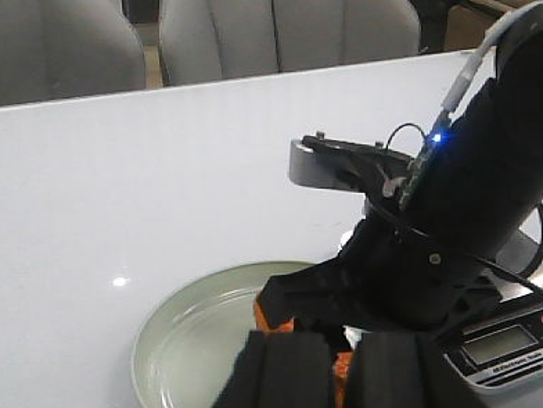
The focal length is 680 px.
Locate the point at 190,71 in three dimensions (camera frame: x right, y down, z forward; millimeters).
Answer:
(-132, -218, 1149)

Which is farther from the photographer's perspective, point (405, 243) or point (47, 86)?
point (47, 86)

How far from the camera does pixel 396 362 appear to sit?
0.340 ft

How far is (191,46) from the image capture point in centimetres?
114.8

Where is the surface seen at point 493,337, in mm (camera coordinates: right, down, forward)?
(157, 95, 467)

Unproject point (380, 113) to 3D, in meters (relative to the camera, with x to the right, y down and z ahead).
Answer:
(0.141, -0.118, 0.879)

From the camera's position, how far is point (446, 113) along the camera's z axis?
316 mm

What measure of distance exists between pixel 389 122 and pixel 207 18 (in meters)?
0.471

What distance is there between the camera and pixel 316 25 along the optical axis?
127.3 cm

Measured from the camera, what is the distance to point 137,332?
1.522 ft

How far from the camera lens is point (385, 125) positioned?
0.844m

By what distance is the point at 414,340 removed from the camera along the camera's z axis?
0.110 m

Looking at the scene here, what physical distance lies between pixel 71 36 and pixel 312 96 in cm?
40.7

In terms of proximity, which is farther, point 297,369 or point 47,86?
point 47,86

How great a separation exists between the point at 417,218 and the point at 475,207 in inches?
1.15

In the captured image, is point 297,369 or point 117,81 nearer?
point 297,369

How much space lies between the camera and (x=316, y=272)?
354 mm

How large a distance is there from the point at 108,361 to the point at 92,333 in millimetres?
34

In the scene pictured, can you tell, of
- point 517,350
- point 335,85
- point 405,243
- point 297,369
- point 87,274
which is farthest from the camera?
point 335,85

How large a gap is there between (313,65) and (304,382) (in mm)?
1238

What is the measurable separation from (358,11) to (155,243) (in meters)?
0.793

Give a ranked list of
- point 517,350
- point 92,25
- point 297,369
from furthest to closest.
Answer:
1. point 92,25
2. point 517,350
3. point 297,369

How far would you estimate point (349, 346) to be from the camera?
0.335 metres
